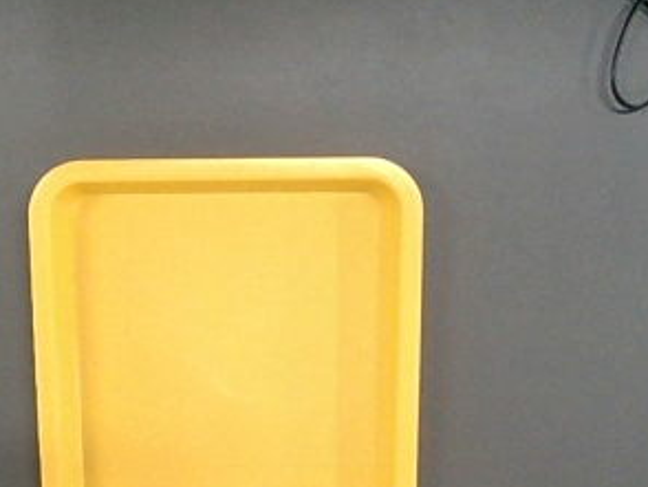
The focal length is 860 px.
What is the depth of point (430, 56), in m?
0.58
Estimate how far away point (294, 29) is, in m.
0.58
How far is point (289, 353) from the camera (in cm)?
61.7
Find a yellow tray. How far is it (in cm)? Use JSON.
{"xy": [225, 302], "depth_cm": 61.2}
